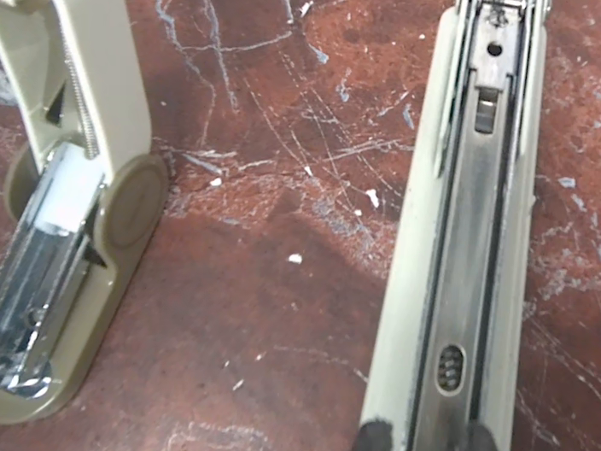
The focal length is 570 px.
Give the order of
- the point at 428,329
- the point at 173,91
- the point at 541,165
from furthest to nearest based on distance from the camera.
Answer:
the point at 173,91
the point at 541,165
the point at 428,329

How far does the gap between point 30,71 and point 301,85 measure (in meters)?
0.068

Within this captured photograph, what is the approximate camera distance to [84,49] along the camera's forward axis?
0.399ft

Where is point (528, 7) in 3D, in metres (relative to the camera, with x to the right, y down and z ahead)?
(0.058, -0.051, 0.132)

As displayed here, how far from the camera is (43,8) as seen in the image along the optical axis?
0.402ft

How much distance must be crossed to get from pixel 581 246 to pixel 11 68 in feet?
0.467

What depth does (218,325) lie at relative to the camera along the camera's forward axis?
0.537ft

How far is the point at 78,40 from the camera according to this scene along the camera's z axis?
119mm

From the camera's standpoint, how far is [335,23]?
172 mm

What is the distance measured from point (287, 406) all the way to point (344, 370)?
16mm

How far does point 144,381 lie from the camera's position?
6.50 inches

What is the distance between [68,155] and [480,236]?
0.333 ft

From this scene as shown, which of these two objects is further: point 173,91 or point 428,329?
point 173,91

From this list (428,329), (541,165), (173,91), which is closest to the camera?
(428,329)

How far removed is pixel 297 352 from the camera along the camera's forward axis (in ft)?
0.520

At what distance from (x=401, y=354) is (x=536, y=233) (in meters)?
0.049

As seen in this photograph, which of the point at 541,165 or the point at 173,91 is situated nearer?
the point at 541,165

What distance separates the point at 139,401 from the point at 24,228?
0.049 meters

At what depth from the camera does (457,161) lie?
0.127 metres

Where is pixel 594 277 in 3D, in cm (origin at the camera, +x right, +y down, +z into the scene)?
(7.8, 1.3, 14.6)

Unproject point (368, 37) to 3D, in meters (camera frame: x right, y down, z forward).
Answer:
(0.021, -0.054, 0.170)

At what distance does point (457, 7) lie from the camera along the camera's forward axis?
0.449 ft
